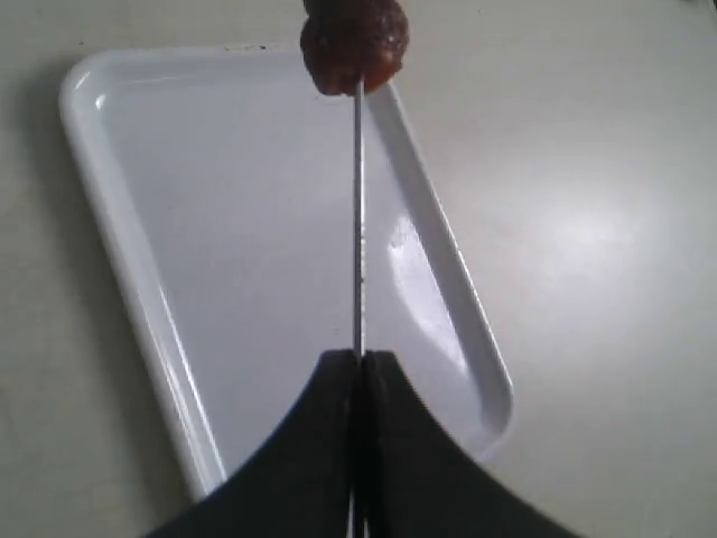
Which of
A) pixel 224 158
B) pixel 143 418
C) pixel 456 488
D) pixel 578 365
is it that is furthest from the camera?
pixel 578 365

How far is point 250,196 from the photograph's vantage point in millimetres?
287

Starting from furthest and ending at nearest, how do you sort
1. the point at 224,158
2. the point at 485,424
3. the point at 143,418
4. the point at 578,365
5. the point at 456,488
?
1. the point at 578,365
2. the point at 485,424
3. the point at 224,158
4. the point at 143,418
5. the point at 456,488

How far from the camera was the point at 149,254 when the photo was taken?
0.251 meters

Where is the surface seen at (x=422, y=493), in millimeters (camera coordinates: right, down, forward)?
(8, 30, 67)

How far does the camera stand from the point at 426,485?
0.228 feet

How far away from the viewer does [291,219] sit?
297mm

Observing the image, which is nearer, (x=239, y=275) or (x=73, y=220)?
(x=73, y=220)

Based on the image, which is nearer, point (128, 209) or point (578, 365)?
point (128, 209)

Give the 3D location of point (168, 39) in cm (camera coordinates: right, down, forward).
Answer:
(-9.7, -10.5, 28.7)

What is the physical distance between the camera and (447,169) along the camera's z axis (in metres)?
0.374

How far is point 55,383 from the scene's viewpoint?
0.720ft

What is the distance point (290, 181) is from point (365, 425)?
0.218m

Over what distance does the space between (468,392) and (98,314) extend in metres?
0.210

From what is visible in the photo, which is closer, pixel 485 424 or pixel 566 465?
pixel 485 424

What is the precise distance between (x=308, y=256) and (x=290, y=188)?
0.038m

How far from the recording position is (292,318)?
281mm

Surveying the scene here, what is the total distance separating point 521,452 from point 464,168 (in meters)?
0.187

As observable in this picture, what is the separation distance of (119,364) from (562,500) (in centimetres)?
28.0

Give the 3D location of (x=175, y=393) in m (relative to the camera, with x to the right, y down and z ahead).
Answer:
(-0.077, 0.064, 0.236)

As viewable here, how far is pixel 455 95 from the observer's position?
1.307 feet

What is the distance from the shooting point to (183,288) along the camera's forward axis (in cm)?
25.5
